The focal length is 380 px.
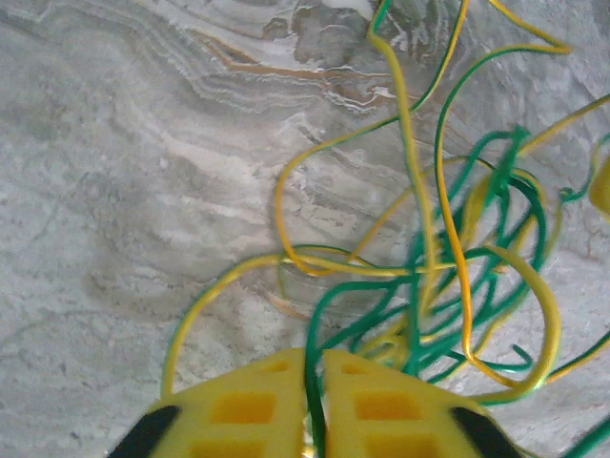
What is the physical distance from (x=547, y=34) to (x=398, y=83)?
0.108m

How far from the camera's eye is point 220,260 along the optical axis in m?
0.112

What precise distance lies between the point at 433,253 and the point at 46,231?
0.420 ft

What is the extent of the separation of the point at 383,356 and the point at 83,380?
0.096 m

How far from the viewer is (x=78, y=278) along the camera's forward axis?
95 mm

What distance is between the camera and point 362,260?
13.7cm

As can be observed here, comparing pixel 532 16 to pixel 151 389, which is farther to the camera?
pixel 532 16

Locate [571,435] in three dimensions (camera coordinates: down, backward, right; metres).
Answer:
(0.115, -0.207, 0.146)

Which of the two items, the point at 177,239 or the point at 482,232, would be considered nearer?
the point at 177,239

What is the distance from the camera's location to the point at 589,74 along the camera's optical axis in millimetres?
209

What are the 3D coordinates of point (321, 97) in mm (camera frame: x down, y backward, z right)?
(-45, -127, 4)

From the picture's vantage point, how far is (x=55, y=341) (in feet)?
0.305

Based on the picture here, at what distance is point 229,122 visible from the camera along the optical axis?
0.369ft

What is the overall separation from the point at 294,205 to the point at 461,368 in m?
0.107

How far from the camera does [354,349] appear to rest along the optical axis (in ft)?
0.445

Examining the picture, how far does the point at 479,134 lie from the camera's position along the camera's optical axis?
16.6 centimetres

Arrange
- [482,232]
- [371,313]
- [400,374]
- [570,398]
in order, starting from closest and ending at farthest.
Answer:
[400,374] → [371,313] → [482,232] → [570,398]
